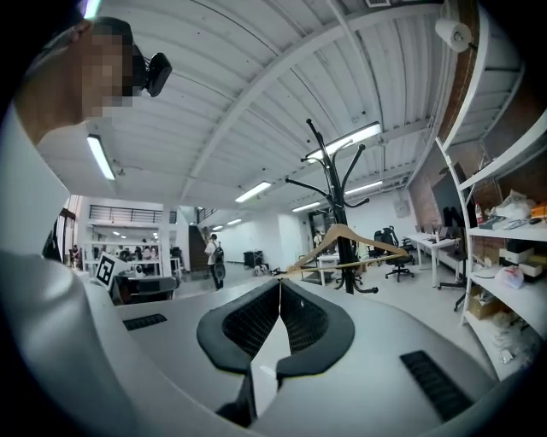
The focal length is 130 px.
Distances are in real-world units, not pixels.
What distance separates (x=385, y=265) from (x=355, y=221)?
213.9cm

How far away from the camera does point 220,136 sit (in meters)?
1.465

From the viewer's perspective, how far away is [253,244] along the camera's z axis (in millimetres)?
5275

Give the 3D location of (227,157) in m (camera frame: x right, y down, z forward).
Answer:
(-0.936, -1.124, 2.215)

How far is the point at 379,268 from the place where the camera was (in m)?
3.067

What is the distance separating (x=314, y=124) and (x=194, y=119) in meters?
1.721

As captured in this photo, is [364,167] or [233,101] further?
[364,167]

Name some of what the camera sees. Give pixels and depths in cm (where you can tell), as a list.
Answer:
- rack [338, 184]: 49.1 cm
- hanger [347, 242]

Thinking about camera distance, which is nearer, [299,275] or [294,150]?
[294,150]

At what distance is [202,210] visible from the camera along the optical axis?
534.8 centimetres

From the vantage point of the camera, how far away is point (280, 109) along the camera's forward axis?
1401 millimetres

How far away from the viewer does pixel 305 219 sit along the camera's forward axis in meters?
5.339

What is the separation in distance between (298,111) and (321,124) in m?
0.450

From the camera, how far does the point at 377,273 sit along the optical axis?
2.766m

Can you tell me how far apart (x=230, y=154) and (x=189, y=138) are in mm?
765

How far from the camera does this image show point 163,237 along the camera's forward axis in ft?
9.125

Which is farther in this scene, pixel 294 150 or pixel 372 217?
pixel 372 217

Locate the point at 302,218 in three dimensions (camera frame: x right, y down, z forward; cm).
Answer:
(102.7, 4.5, 530.1)
